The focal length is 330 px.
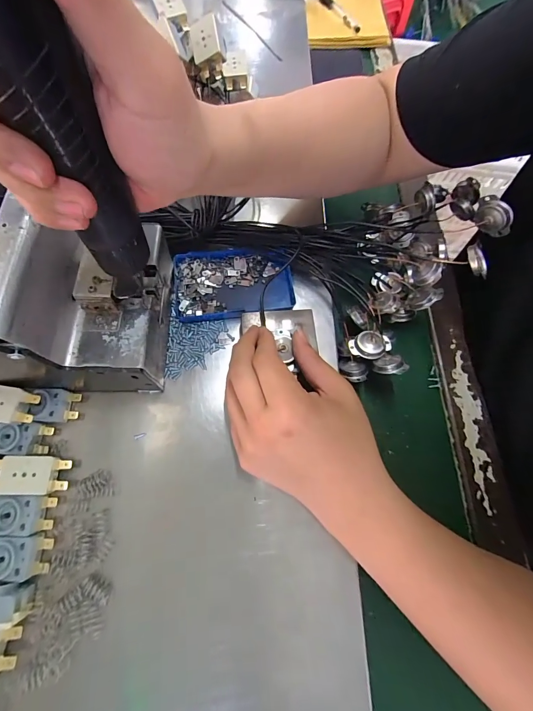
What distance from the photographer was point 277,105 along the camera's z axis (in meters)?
0.186

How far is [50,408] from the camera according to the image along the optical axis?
265 mm

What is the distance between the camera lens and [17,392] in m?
0.248

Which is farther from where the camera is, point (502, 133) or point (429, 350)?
point (429, 350)

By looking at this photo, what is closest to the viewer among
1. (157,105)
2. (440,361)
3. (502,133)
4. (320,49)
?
(157,105)

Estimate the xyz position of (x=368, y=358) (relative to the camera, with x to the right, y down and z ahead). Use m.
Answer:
(0.088, -0.002, 0.310)

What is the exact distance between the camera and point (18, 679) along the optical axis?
0.772 ft

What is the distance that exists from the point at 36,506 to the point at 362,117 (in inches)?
15.58

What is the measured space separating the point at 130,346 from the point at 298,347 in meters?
0.127

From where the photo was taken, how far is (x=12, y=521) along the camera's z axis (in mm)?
242

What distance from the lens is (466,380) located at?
13.60 inches

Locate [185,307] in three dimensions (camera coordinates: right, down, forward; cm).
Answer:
(-8.1, -4.9, 31.0)

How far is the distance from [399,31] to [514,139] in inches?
60.74

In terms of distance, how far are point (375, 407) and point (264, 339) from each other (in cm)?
14.2

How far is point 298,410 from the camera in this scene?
21.8 centimetres

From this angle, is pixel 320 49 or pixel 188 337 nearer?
pixel 188 337

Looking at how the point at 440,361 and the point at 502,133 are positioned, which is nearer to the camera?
the point at 502,133

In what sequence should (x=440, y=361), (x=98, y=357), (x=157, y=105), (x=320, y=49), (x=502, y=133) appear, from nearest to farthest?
(x=157, y=105) → (x=98, y=357) → (x=502, y=133) → (x=440, y=361) → (x=320, y=49)

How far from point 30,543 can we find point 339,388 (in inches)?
9.97

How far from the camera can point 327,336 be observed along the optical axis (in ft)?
1.056

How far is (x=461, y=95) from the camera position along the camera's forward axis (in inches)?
9.46

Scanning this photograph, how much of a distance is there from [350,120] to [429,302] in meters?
0.171

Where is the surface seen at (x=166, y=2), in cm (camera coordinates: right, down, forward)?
(-9.9, -35.1, 27.1)
